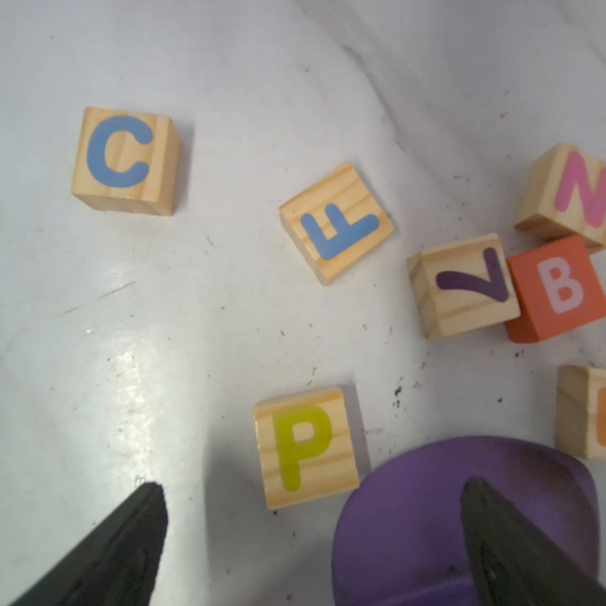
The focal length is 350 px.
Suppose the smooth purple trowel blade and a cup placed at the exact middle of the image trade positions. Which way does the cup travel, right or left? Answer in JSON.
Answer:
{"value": "right"}
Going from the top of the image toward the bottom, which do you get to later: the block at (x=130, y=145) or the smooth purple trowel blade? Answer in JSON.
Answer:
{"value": "the smooth purple trowel blade"}
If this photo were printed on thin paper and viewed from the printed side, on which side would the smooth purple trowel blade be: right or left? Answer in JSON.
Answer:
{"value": "right"}
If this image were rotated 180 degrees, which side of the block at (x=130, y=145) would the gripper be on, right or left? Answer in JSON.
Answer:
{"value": "left"}
